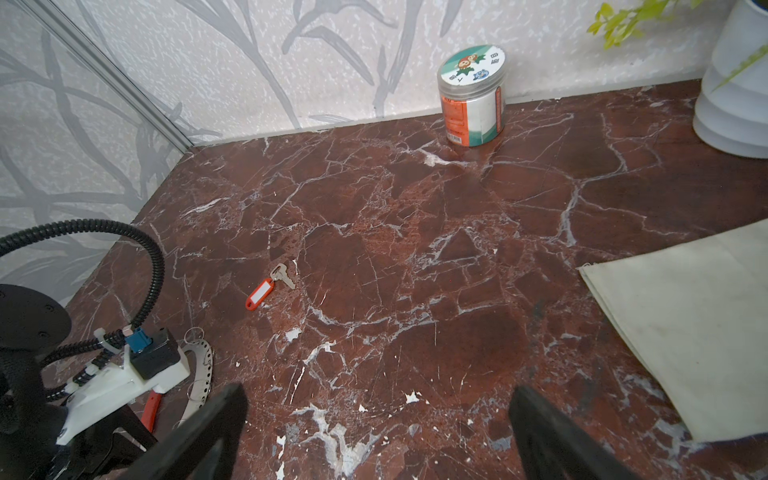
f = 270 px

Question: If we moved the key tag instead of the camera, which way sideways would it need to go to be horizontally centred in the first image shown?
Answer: right

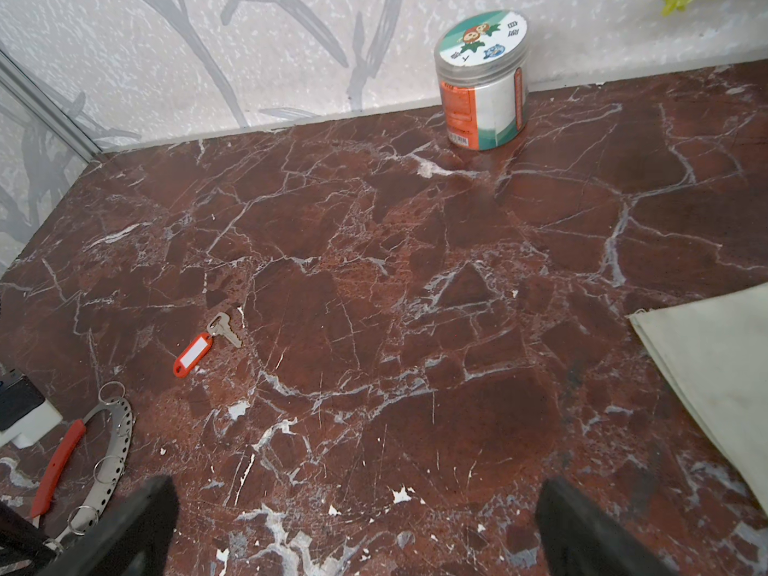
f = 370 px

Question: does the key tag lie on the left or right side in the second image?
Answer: left

